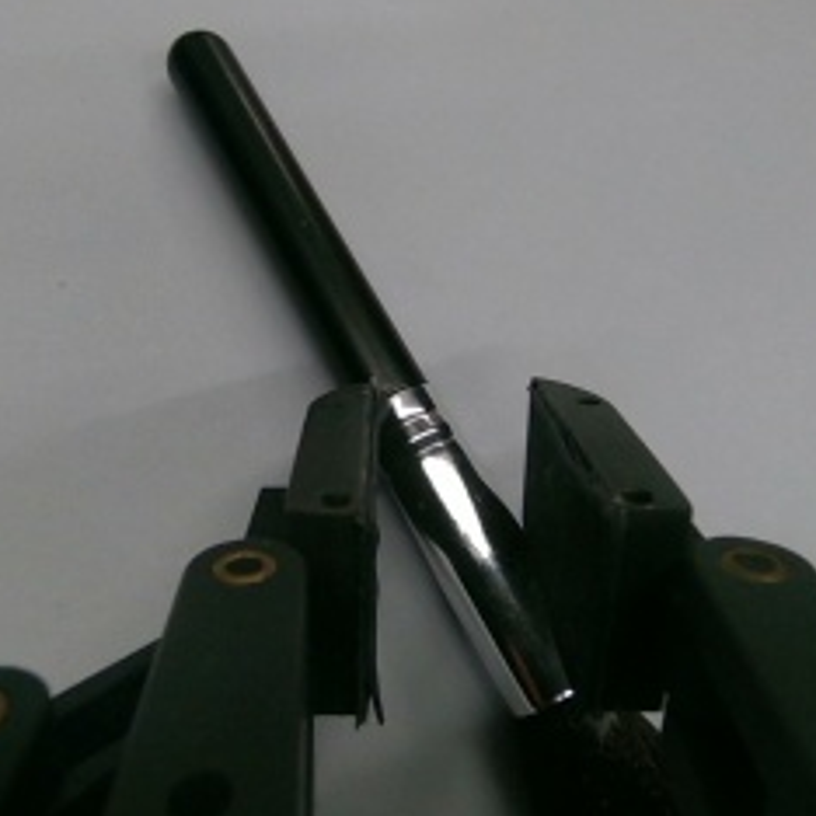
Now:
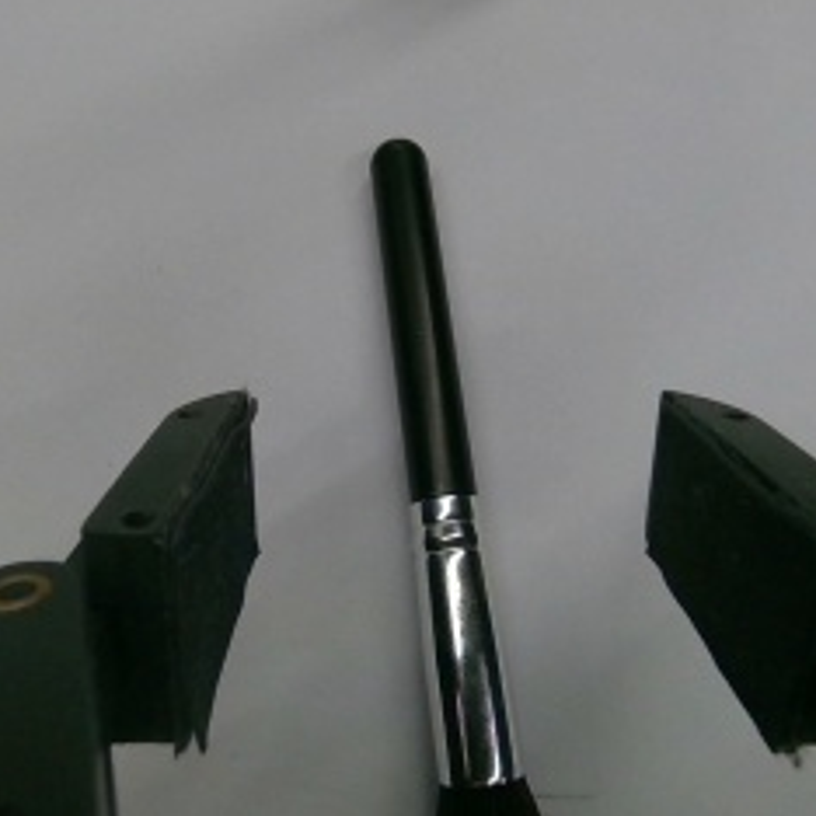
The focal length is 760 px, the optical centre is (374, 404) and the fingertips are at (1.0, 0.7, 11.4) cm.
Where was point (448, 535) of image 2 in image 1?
[421, 432]
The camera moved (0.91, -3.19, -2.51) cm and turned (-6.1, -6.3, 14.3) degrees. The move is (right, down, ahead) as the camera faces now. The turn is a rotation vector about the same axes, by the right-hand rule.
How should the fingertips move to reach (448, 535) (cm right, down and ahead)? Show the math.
Same point in image 1: (421, 432)
Lens distortion: small
With the camera's turn undone = (421, 432) rotated by (6.1, 6.3, -14.3) degrees = (501, 328)
Parallax in y = 328 - 535 = -207 px
Pixels from centre = 328 - 404 = -76 px
Depth = (focal length × move down - pixels from centre × move ahead) / parallax = (760 × (-3.19) - (-76) × (-2.51)) / (-207) = (-2424.4 - 190.76) / (-207) = -2615.16 / (-207) = 12.6 cm
Right of the camera = (x - centre x) × depth / focal length = (448 - 374) × 12.6 / 760 = 1.2 cm
Down from the camera = (y - centre y) × depth / focal length = (535 - 404) × 12.6 / 760 = 2.2 cm
Offset = (right, down, depth) - fingertips = (1.2, 2.2, 12.6) - (1.0, 0.7, 11.4) = (0.2, 1.5, 1.2) cm
Between the fingers? maybe
